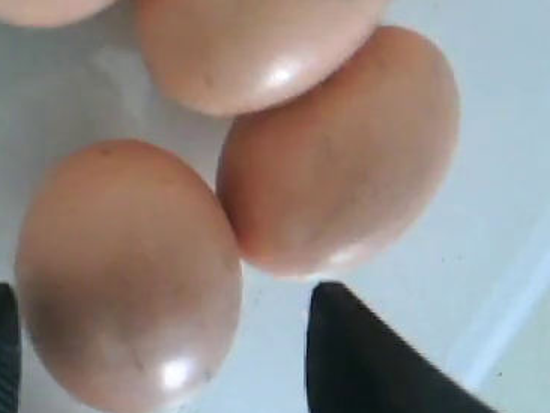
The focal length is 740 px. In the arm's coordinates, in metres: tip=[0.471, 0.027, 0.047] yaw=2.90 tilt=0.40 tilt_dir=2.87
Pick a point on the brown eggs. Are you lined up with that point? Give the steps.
Brown eggs: at (131, 272)
Spot straight below the gripper: (162, 320)
Gap right in the image ≈ -0.004 m
Gap up in the image ≈ 0.007 m
Image right, in the arm's axes = (cos(yaw), sin(yaw)) = (cos(2.90), sin(2.90)) = (-0.971, 0.239)
Image up, in the arm's axes = (-sin(yaw), cos(yaw)) = (-0.239, -0.971)
Move = gap right × image right + gap up × image up = -0.004 × (-0.971, 0.239) + 0.007 × (-0.239, -0.971) = (0.002, -0.008) m
New position = tip + move = (0.471, 0.027) + (0.002, -0.008) = (0.473, 0.019) m
Distance to move = √(0.002² + (-0.008)²) = 0.008 m
Lined up (within 0.02 m)? 0.008 < 0.02, so yes
